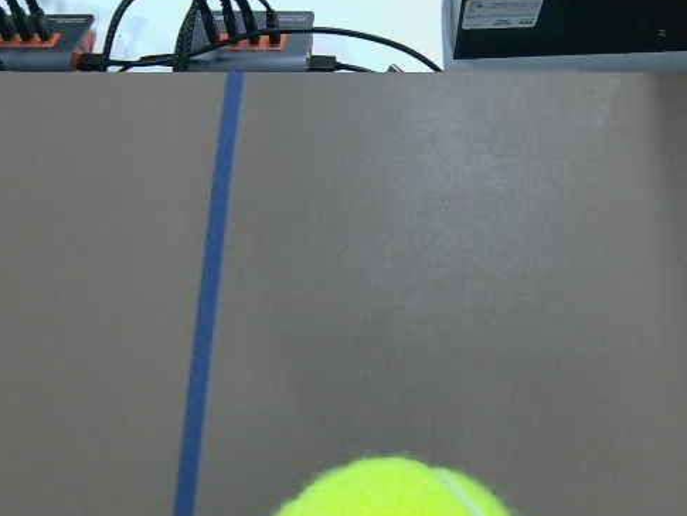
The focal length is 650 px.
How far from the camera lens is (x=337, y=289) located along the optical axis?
0.338 meters

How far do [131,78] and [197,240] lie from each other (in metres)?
0.112

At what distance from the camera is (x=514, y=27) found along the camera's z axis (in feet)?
1.482

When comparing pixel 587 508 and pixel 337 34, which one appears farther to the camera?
pixel 337 34

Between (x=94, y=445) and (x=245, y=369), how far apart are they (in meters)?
0.084

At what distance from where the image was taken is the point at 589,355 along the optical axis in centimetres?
31.9

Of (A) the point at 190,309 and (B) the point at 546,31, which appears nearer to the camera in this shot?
(A) the point at 190,309

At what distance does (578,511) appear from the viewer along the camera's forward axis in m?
0.297

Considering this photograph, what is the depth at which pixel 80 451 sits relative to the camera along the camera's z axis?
323 millimetres

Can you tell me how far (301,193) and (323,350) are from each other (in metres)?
0.087

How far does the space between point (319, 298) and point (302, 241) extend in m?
0.033

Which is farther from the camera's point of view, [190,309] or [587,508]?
[190,309]

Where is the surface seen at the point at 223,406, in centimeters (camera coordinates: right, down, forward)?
(-6.0, 7.4, 32.5)

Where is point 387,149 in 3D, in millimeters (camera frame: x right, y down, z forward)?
(24, -59, 360)

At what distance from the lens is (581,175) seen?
347mm

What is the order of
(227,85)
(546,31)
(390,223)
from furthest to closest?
(546,31) → (227,85) → (390,223)

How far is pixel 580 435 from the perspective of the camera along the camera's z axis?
0.307m

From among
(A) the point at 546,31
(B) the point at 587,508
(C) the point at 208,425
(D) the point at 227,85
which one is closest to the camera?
(B) the point at 587,508

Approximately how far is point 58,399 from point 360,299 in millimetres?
163

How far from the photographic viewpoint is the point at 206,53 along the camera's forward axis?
46.8 centimetres

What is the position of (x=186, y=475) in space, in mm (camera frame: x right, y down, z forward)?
(-77, 106, 316)

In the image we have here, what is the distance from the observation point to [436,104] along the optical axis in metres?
0.366

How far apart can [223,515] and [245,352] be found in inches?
3.11
